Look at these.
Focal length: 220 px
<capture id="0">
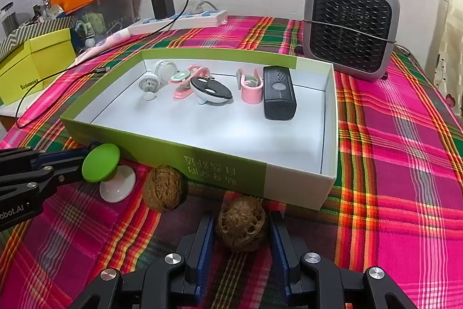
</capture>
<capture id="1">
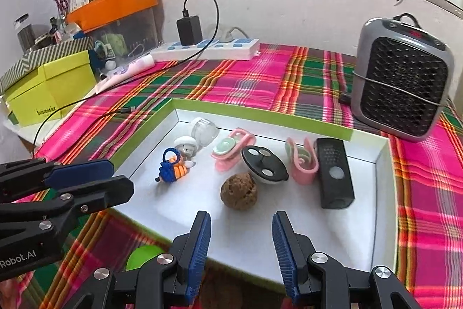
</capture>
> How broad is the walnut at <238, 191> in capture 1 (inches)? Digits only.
1.1
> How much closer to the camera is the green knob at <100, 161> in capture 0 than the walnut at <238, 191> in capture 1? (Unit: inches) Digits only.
1.2
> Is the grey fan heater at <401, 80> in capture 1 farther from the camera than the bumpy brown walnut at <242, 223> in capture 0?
Yes
